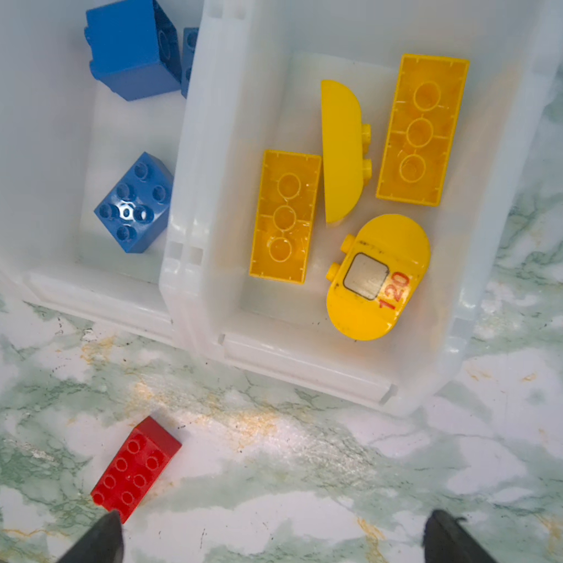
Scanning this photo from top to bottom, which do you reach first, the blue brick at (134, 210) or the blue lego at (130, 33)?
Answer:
The blue lego.
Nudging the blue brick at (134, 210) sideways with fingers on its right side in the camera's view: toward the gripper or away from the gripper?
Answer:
Away from the gripper.
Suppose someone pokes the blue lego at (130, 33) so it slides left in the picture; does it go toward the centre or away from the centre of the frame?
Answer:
Away from the centre.
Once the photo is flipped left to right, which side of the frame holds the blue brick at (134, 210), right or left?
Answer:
Right.
